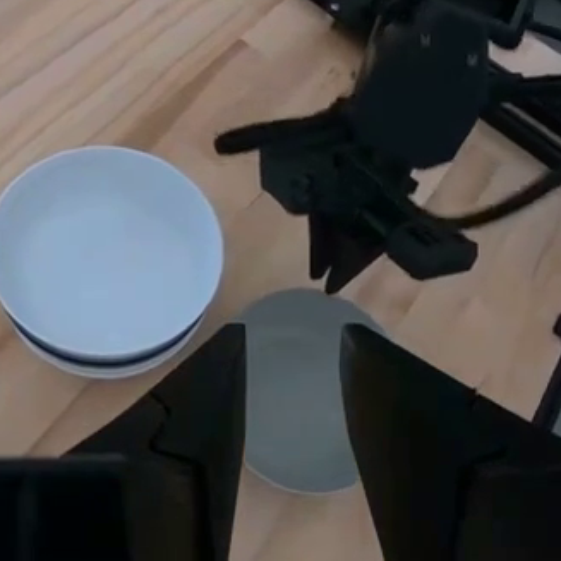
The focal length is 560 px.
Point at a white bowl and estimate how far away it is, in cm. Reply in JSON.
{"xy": [102, 227], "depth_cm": 41.2}
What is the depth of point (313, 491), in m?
0.419
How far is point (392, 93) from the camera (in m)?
0.287
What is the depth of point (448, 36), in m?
0.270
